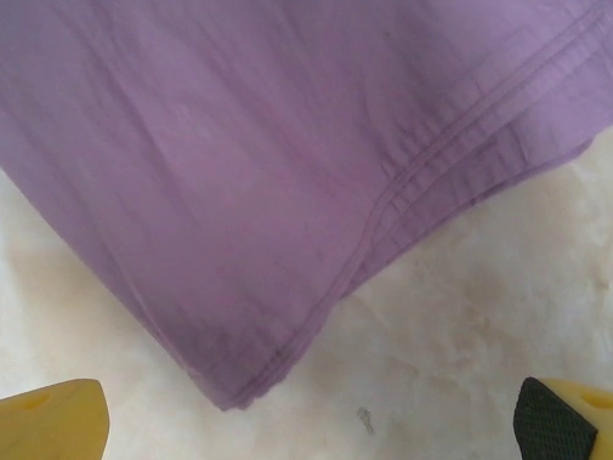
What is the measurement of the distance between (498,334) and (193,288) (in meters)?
0.147

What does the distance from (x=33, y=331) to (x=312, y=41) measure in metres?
0.142

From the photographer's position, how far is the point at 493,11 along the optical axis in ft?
0.714

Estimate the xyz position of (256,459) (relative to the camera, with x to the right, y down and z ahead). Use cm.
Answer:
(-1.9, 8.8, 18.3)

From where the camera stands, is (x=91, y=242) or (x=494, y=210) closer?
(x=91, y=242)

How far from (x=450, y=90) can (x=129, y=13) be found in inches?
5.29

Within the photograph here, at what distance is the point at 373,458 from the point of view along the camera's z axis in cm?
20.3

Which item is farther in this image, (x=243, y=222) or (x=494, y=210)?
(x=494, y=210)

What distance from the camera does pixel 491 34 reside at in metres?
0.218

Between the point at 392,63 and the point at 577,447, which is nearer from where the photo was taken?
the point at 577,447

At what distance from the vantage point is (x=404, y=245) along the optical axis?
8.05 inches

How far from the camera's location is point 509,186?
0.226m

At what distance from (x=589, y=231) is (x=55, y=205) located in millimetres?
250

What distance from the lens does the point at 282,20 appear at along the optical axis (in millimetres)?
179

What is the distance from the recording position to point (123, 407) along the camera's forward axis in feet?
0.536

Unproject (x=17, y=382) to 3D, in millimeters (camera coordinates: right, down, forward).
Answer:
(-91, 48, 151)

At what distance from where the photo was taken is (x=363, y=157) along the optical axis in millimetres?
195
